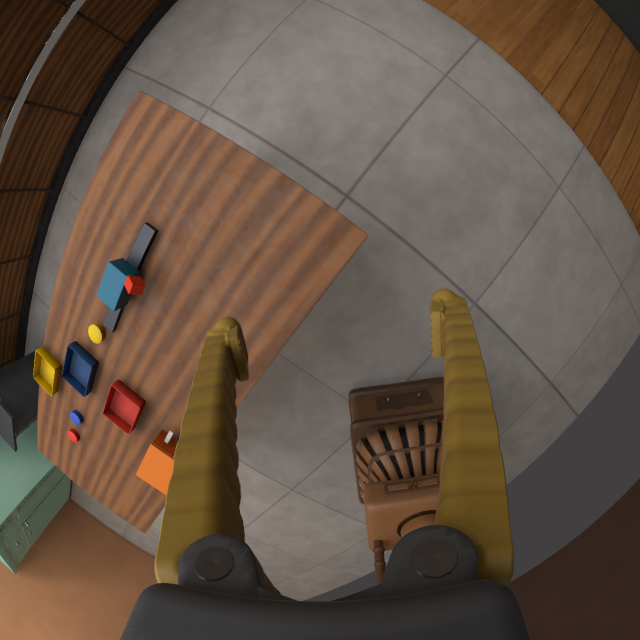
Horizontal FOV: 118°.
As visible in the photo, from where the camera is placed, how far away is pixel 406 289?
4.576 feet

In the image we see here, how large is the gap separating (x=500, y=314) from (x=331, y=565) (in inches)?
98.60

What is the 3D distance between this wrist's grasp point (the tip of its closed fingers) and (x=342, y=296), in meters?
1.200

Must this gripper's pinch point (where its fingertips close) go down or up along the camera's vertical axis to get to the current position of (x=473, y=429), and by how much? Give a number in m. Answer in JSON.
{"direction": "down", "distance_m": 0.028}

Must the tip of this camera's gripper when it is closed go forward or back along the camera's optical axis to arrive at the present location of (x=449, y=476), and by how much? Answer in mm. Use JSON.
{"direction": "back", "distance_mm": 164}

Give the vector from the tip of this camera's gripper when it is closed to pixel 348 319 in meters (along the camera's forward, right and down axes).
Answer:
(1.224, 0.122, -0.008)

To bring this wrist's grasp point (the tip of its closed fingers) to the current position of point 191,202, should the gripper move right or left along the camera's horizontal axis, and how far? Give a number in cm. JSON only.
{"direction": "left", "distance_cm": 26.4}

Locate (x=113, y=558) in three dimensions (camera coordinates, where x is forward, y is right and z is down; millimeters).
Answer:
(2125, -2243, 2591)

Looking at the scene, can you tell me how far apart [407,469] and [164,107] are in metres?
1.362

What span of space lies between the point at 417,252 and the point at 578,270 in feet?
3.248

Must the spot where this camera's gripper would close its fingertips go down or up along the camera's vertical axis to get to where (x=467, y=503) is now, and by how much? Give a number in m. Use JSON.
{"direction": "down", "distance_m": 0.038}

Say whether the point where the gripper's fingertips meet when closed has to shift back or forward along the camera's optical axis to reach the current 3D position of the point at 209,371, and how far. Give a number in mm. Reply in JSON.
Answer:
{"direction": "back", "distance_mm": 78}

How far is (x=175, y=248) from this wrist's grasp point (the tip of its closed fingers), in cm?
48.2

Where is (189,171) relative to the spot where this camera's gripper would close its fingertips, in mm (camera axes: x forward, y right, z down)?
(290, -268, -296)

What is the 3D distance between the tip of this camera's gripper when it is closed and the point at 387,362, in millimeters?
1338

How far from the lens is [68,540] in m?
1.910

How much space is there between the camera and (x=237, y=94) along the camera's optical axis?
1.147 metres

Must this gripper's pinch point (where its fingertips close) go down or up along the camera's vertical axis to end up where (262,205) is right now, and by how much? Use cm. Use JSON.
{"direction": "up", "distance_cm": 21.7}

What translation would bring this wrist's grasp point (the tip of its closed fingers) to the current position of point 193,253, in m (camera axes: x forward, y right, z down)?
(0.341, -0.265, -0.138)

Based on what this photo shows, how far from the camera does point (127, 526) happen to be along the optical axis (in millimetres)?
2304
